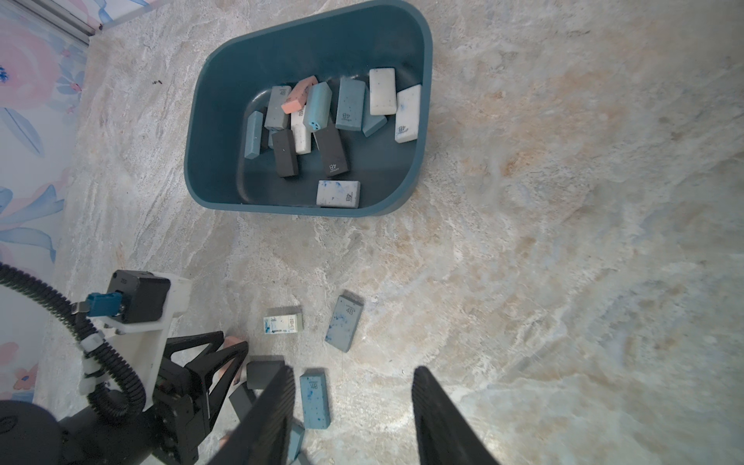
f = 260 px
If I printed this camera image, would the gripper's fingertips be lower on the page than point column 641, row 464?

no

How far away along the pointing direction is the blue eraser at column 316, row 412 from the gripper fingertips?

8.9 cm

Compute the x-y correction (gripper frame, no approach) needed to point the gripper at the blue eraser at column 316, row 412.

left 3.8 cm, down 16.7 cm

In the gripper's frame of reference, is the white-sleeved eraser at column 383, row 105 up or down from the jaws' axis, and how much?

up 7.8 cm

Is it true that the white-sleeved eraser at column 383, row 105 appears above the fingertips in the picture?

yes

